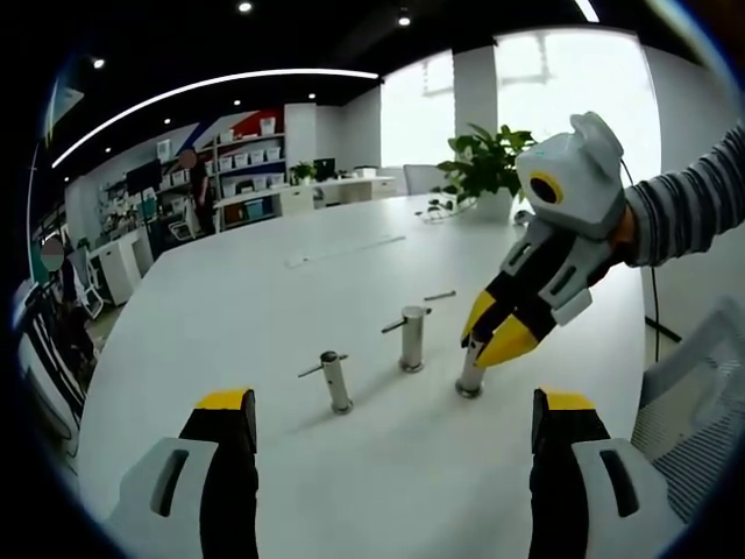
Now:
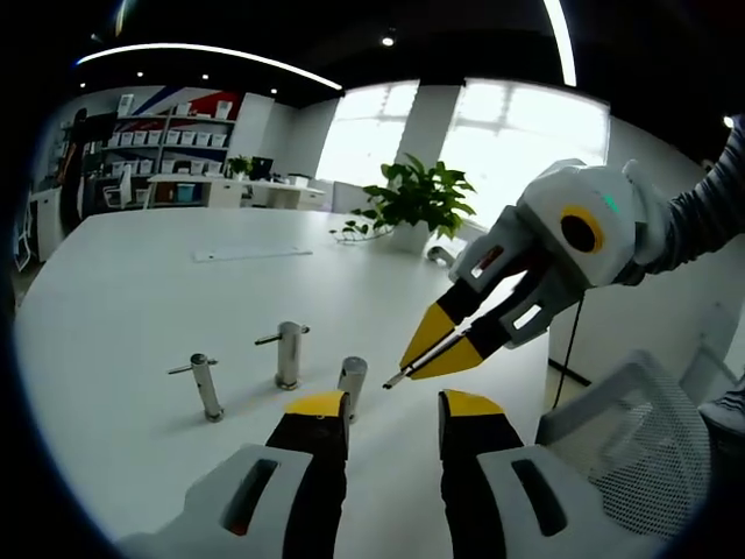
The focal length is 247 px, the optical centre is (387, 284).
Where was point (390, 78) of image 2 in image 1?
[422, 55]
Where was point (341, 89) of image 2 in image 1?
[378, 77]
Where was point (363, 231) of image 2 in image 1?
[448, 207]
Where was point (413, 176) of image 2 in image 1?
[482, 145]
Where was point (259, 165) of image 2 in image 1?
[322, 167]
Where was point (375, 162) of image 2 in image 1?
[440, 139]
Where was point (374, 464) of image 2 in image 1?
[502, 433]
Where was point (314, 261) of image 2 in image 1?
[409, 244]
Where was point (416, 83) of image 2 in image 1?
[449, 53]
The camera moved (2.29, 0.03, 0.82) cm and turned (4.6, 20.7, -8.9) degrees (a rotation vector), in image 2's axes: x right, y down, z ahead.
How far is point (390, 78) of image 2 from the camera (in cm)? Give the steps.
In image 1: (422, 55)
Lens distortion: too large to triangulate
Estimated depth ≈ 303.6 cm
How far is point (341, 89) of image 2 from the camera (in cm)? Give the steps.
In image 1: (378, 77)
Lens distortion: too large to triangulate
Estimated depth ≈ 359.9 cm
